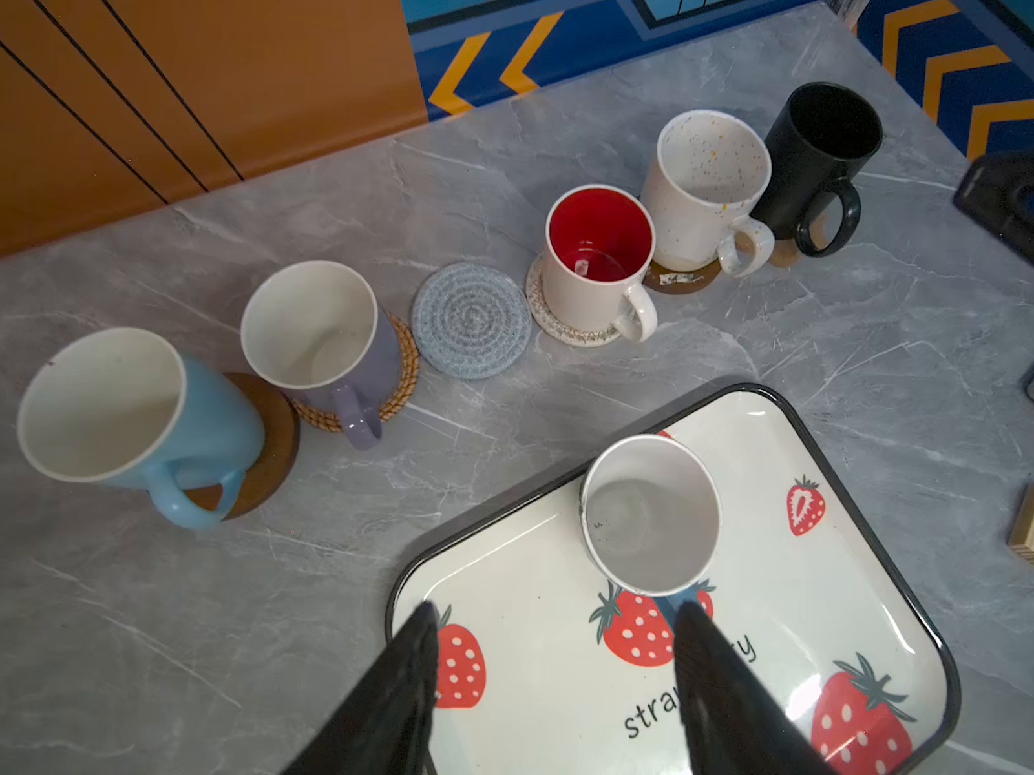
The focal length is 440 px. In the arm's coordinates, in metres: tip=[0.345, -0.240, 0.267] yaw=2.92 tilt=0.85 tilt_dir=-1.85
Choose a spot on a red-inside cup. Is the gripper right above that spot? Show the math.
Red-inside cup: at (598, 256)
Spot straight below the gripper: (532, 585)
Gap right in the picture ≈ 0.058 m
Gap up in the picture ≈ 0.262 m
Picture right, in the arm's axes = (cos(yaw), sin(yaw)) = (cos(2.92), sin(2.92)) = (-0.976, 0.220)
Picture up, in the arm's axes = (-sin(yaw), cos(yaw)) = (-0.220, -0.976)
Move = gap right · picture right + gap up · picture up = 0.058 · (-0.976, 0.220) + 0.262 · (-0.220, -0.976) = (-0.114, -0.243) m
Target = tip + move = (0.345, -0.240) + (-0.114, -0.243) = (0.231, -0.483) m
Distance to move = √((-0.114)² + (-0.243)²) = 0.268 m
Lined up (within 0.02 m)? 0.268 ≥ 0.02, so no
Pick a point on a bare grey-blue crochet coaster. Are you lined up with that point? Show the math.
Bare grey-blue crochet coaster: at (472, 320)
Spot straight below the gripper: (532, 585)
Gap right in the picture ≈ -0.056 m
Gap up in the picture ≈ 0.203 m
Picture right, in the arm's axes = (cos(yaw), sin(yaw)) = (cos(2.92), sin(2.92)) = (-0.976, 0.220)
Picture up, in the arm's axes = (-sin(yaw), cos(yaw)) = (-0.220, -0.976)
Move = gap right · picture right + gap up · picture up = -0.056 · (-0.976, 0.220) + 0.203 · (-0.220, -0.976) = (0.010, -0.210) m
Target = tip + move = (0.345, -0.240) + (0.010, -0.210) = (0.355, -0.450) m
Distance to move = √(0.010² + (-0.210)²) = 0.210 m
Lined up (within 0.02 m)? 0.210 ≥ 0.02, so no
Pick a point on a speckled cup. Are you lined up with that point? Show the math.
Speckled cup: at (705, 181)
Spot straight below the gripper: (532, 585)
Gap right in the picture ≈ 0.155 m
Gap up in the picture ≈ 0.319 m
Picture right, in the arm's axes = (cos(yaw), sin(yaw)) = (cos(2.92), sin(2.92)) = (-0.976, 0.220)
Picture up, in the arm's axes = (-sin(yaw), cos(yaw)) = (-0.220, -0.976)
Move = gap right · picture right + gap up · picture up = 0.155 · (-0.976, 0.220) + 0.319 · (-0.220, -0.976) = (-0.221, -0.277) m
Target = tip + move = (0.345, -0.240) + (-0.221, -0.277) = (0.124, -0.517) m
Distance to move = √((-0.221)² + (-0.277)²) = 0.354 m
Lined up (within 0.02 m)? 0.354 ≥ 0.02, so no
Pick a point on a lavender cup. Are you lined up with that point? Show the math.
Lavender cup: at (322, 336)
Spot straight below the gripper: (532, 585)
Gap right in the picture ≈ -0.174 m
Gap up in the picture ≈ 0.178 m
Picture right, in the arm's axes = (cos(yaw), sin(yaw)) = (cos(2.92), sin(2.92)) = (-0.976, 0.220)
Picture up, in the arm's axes = (-sin(yaw), cos(yaw)) = (-0.220, -0.976)
Move = gap right · picture right + gap up · picture up = -0.174 · (-0.976, 0.220) + 0.178 · (-0.220, -0.976) = (0.131, -0.212) m
Target = tip + move = (0.345, -0.240) + (0.131, -0.212) = (0.476, -0.452) m
Distance to move = √(0.131² + (-0.212)²) = 0.249 m
Lined up (within 0.02 m)? 0.249 ≥ 0.02, so no
